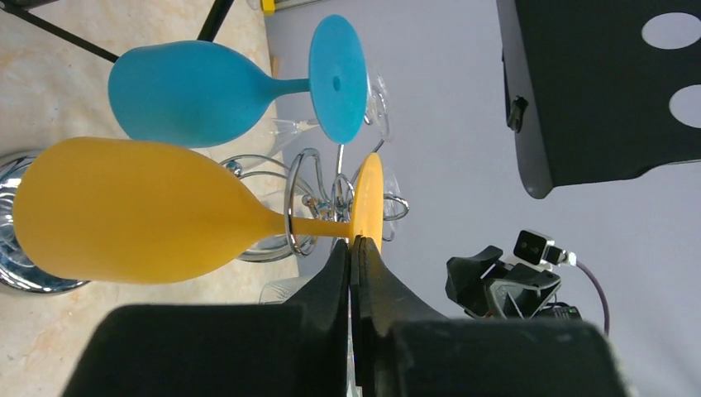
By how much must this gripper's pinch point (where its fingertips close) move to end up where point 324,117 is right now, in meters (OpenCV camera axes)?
(-0.018, -0.065, 0.052)

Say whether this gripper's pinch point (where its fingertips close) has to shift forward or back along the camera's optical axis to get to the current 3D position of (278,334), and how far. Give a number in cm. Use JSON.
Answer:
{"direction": "back", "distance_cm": 11.7}

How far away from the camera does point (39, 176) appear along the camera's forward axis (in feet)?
0.44

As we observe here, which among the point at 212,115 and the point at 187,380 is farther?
the point at 212,115

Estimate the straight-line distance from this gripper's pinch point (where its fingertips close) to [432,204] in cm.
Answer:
72.1

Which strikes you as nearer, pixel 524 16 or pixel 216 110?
pixel 524 16

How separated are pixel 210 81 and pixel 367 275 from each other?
7.20 inches

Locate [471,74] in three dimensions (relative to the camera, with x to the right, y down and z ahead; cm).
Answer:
(25.0, -27.0, 77.2)

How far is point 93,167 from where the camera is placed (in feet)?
0.45

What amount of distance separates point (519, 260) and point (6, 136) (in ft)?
1.94

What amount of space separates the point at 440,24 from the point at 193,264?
790 mm

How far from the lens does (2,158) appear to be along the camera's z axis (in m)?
0.33

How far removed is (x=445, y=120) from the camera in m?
0.81

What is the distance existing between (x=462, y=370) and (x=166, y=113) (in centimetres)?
24.8

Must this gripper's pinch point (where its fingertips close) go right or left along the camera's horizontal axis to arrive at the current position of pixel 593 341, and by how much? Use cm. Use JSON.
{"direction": "right", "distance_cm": 2.2}

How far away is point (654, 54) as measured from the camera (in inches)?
6.50

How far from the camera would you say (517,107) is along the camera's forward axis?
19.8cm

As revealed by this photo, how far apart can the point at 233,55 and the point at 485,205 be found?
694 millimetres

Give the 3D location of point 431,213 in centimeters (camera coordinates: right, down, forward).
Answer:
(18.0, 3.6, 85.1)

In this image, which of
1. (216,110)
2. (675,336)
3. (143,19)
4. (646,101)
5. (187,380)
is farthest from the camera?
(675,336)

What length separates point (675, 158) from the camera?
14.4cm

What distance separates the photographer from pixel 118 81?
23.1cm

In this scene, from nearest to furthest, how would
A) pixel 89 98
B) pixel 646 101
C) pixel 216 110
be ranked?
1. pixel 646 101
2. pixel 216 110
3. pixel 89 98

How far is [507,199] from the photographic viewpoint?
79.2cm

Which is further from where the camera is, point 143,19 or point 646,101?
point 143,19

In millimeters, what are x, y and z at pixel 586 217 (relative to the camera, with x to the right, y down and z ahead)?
(486, 41, 749)

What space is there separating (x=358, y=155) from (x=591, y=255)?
56.3cm
